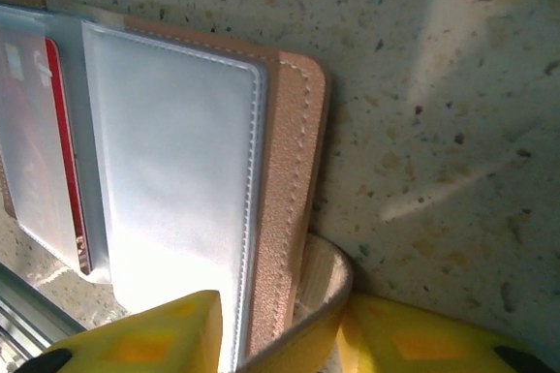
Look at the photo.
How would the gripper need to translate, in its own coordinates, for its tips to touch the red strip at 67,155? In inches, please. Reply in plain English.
You'd move 2.7 inches left, 0.9 inches up and 1.7 inches forward.

